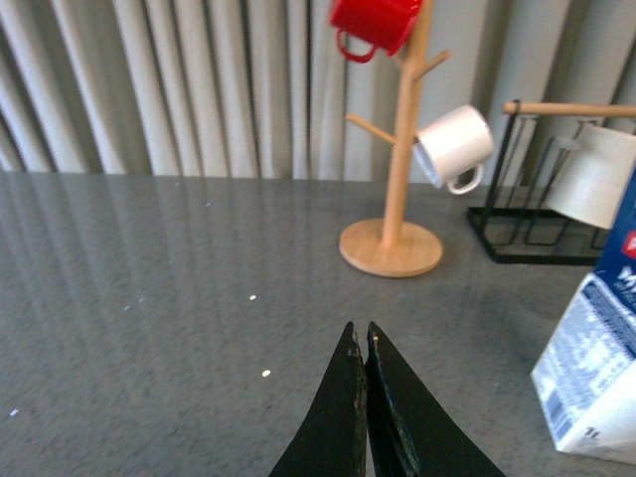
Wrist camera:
What's the depth to the milk located at <597, 378>? Answer: 9.8 inches
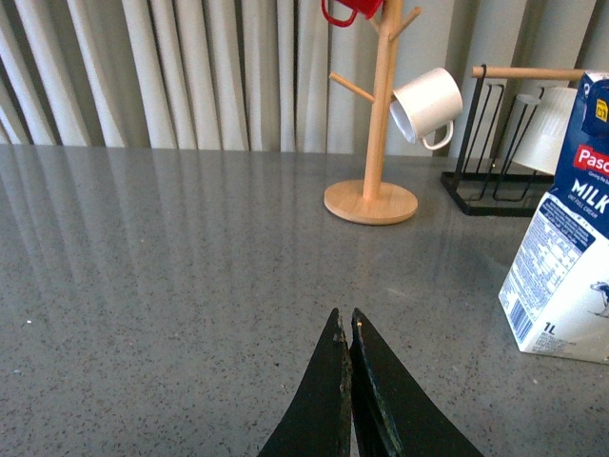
What's the depth to the small white cup located at <427, 106>? Answer: 17.2 inches
